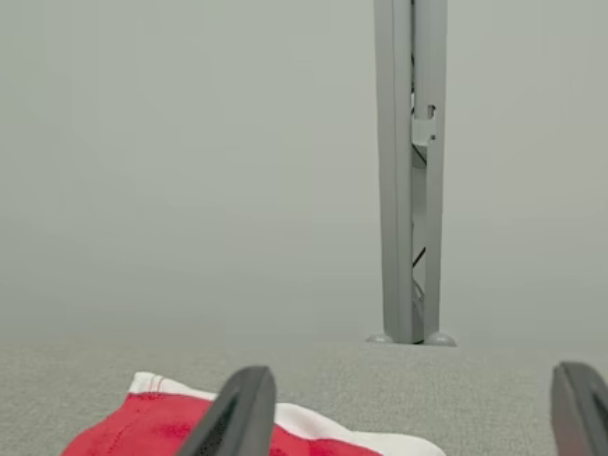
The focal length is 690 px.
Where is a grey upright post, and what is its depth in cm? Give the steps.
Location: (403, 48)
Endpoints: (375, 56), (446, 56)
Span in the image = 446 − 375 = 71 px
Actual span ≈ 7.2 cm
Distance = focal length × actual span ÷ span in the image = 690 × 7.2 ÷ 71 = 70.0 cm
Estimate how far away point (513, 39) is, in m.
0.68
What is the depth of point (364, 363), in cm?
46.5
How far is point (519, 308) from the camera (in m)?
0.78
